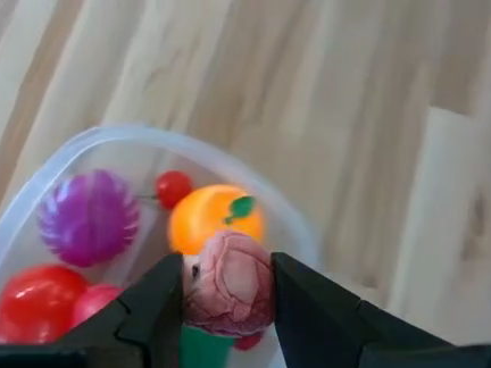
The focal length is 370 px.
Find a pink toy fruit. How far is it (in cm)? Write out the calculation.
Pixel: (229, 283)
Endpoints: (225, 231), (229, 335)
Size in pixels = sqrt((229 - 225)^2 + (335 - 231)^2) = 104 px
True size: about 2.8 cm
Depth = focal length * true size / size in pixels = 370 * 2.8 / 104 = 10.0 cm
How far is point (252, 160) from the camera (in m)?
0.238
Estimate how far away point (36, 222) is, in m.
0.226
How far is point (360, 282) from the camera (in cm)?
23.7
